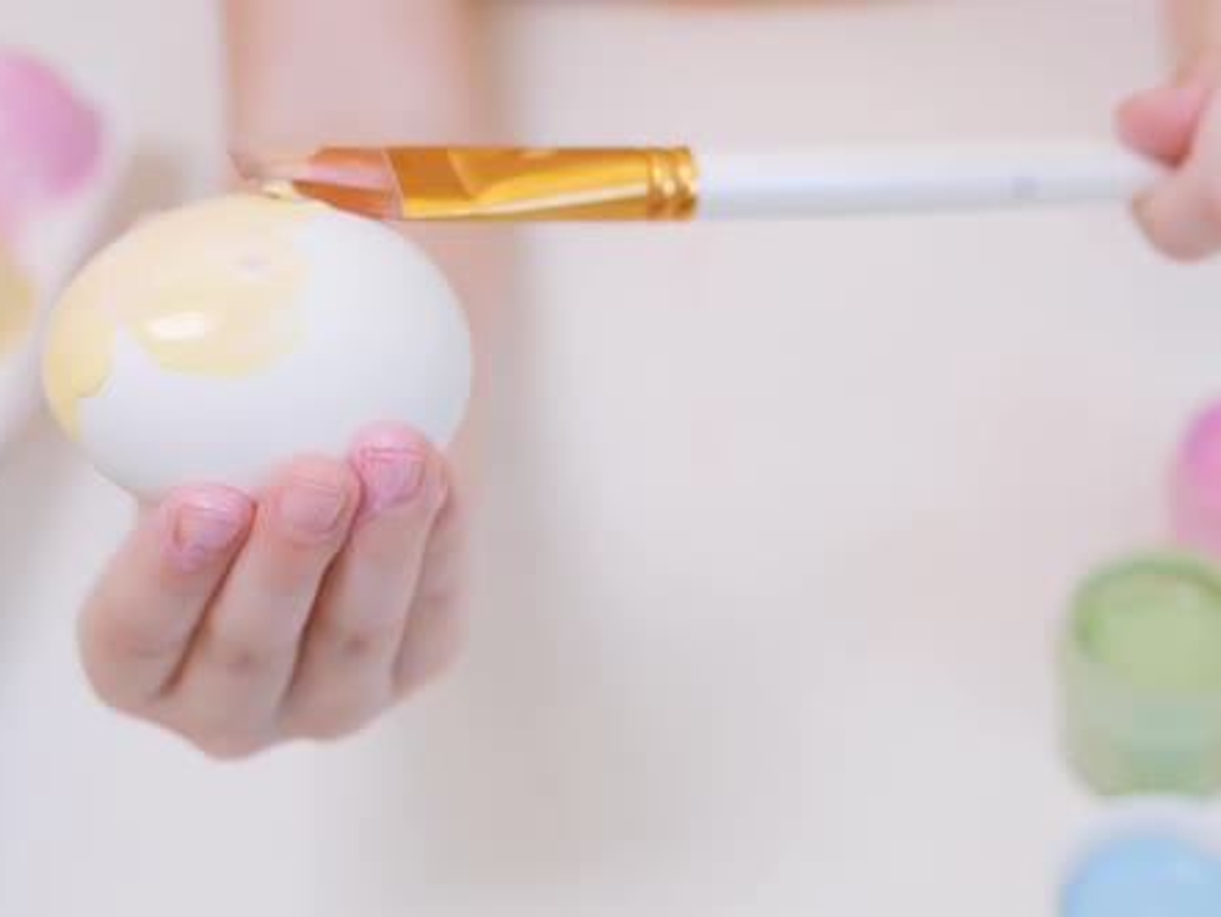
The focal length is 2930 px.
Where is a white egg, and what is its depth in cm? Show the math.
Position in the image: (252, 341)
Edge pixels: (42, 368), (462, 313)
Apparent size = √((462 - 42)² + (368 - 313)²) = 424 px
Real size ≈ 5.5 cm
Distance = focal length × real size / apparent size = 2930 × 5.5 / 424 = 38.0 cm
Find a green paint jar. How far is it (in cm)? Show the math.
Position in the image: (1161, 675)
Edge pixels: (1142, 791), (1183, 553)
Apparent size = √((1183 - 1142)² + (791 - 553)²) = 242 px
Real size ≈ 3.9 cm
Distance = focal length × real size / apparent size = 2930 × 3.9 / 242 = 47.2 cm
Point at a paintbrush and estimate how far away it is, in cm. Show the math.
Position in the image: (697, 178)
Edge pixels: (250, 178), (1153, 178)
Apparent size = 1153 - 250 = 903 px
Real size ≈ 12.6 cm
Distance = focal length × real size / apparent size = 2930 × 12.6 / 903 = 40.9 cm
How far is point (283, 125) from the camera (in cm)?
48.2
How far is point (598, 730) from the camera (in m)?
0.49
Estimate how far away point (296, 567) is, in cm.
38.6
